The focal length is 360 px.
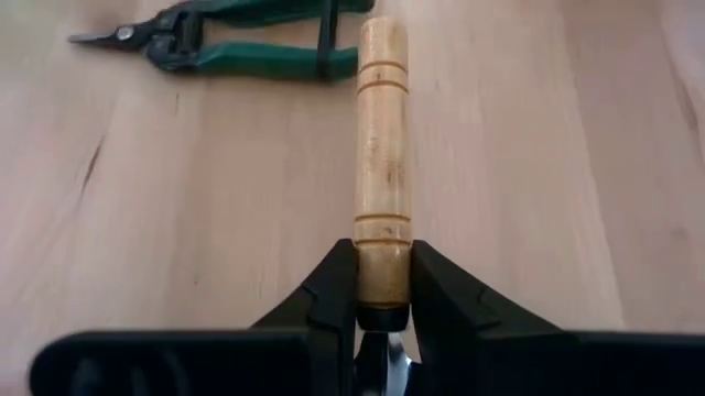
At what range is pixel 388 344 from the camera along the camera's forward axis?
9.1cm

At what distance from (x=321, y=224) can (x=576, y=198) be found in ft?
0.37

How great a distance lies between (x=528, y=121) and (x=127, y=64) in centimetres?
21.0

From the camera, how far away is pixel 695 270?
0.14 m

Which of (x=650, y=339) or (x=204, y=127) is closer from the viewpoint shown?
(x=650, y=339)

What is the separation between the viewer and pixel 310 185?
0.17 m

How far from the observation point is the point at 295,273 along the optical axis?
0.15m

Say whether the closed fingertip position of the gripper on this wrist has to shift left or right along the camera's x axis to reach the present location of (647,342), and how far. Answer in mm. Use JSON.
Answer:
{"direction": "right", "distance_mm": 18}

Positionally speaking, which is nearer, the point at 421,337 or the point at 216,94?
the point at 421,337

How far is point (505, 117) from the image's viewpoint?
17.0 centimetres

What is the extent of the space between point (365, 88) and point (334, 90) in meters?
0.07

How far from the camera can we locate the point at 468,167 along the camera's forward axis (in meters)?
0.16

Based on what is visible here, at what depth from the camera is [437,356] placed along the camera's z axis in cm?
7.7

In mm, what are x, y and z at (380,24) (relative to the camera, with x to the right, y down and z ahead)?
(10, -58, 121)

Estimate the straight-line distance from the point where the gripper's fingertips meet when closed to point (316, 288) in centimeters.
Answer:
4.0

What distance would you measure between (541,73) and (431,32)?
0.06m

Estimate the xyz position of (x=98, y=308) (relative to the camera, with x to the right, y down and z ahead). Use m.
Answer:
(-0.108, 0.048, 0.153)

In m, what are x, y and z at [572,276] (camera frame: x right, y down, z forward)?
(0.091, 0.033, 0.145)

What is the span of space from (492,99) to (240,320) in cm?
15.3

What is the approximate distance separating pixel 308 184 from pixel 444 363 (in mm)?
107

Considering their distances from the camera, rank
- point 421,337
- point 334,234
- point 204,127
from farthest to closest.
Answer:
point 204,127 → point 334,234 → point 421,337

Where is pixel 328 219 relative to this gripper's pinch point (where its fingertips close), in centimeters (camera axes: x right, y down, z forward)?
(-2.0, -0.8, 5.0)

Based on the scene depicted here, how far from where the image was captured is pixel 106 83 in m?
0.19

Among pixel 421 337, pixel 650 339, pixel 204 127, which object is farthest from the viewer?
pixel 204 127

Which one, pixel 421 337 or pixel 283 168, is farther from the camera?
pixel 283 168

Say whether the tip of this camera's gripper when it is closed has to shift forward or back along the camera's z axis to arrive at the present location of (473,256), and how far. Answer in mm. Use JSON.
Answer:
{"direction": "forward", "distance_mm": 41}

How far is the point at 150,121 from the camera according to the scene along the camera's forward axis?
0.594 feet
